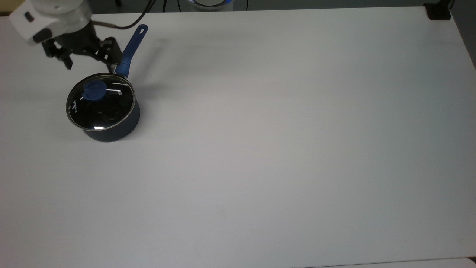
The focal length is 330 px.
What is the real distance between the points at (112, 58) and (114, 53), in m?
0.02
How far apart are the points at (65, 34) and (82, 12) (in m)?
0.06
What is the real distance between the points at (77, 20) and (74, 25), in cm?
1.0
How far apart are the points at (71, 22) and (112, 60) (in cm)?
14.3
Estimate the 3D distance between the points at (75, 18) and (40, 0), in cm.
5.7
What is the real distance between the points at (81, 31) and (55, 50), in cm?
13.9
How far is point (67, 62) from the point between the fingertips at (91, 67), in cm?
4.8
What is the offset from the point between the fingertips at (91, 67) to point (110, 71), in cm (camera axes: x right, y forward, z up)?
4.7, -1.0, -1.0
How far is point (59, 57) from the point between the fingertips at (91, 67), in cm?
6.9
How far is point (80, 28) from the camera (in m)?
0.60
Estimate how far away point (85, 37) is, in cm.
61.9
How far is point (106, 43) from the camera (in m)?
0.67
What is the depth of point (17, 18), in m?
0.55
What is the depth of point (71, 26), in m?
0.57
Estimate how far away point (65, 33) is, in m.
0.59
